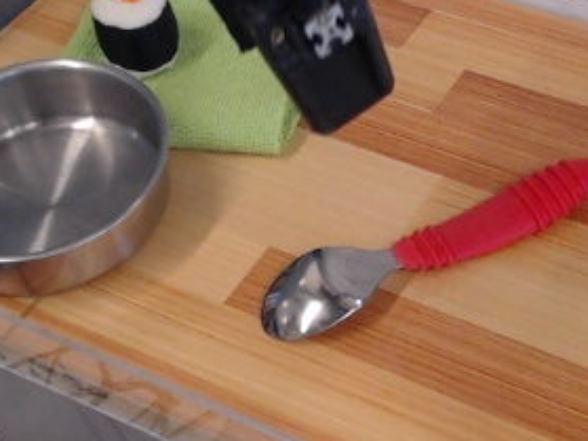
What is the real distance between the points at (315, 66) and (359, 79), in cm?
1.4
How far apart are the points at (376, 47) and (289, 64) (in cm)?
2.5
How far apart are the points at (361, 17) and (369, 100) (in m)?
0.032
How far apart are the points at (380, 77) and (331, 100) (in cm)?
1.4
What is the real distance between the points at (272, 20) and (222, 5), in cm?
7.6
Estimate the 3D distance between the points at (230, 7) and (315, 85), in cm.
6.0
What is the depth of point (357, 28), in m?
0.320
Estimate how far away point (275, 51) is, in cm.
31.2
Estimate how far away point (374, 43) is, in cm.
32.6
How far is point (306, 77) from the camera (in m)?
0.331
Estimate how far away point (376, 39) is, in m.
0.326
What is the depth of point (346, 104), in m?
0.342
